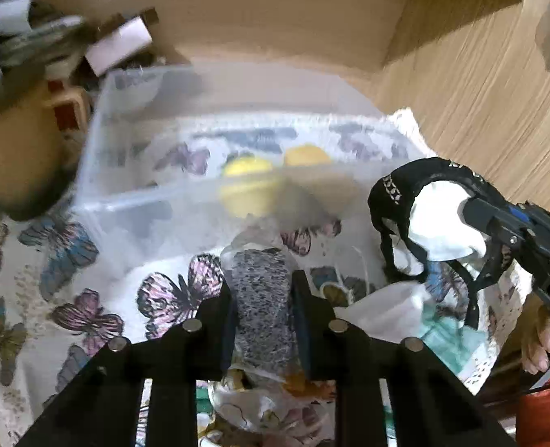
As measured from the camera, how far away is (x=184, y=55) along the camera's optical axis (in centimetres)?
27.2

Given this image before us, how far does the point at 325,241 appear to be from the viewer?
203 millimetres

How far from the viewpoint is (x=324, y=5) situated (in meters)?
0.273

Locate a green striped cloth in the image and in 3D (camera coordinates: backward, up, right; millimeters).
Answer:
(450, 339), at (-131, -83, 124)

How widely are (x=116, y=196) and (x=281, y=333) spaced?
0.095 metres

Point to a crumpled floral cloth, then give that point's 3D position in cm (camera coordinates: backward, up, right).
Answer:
[266, 421], at (-9.6, -9.9, -0.3)

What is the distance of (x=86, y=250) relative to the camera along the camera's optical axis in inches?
5.61

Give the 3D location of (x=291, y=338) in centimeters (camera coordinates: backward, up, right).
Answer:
(-10.2, -5.0, 0.7)

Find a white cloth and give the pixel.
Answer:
(384, 315)

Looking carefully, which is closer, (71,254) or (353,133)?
(71,254)

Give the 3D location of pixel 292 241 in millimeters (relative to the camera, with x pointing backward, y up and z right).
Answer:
(-196, -14, 14)

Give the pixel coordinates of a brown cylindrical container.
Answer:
(8,156)

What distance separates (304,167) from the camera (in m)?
0.136

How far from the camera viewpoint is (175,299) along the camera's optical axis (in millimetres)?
147

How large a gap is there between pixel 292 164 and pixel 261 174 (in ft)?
0.266

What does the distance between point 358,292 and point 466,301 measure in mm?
127

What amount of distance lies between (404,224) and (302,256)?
0.081 metres

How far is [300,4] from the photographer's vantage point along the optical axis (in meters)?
0.264

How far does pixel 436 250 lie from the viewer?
5.44 inches

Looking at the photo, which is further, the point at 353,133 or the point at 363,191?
the point at 353,133

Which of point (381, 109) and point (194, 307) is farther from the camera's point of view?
point (381, 109)

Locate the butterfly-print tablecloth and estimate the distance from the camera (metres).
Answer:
[74, 278], 0.128 metres
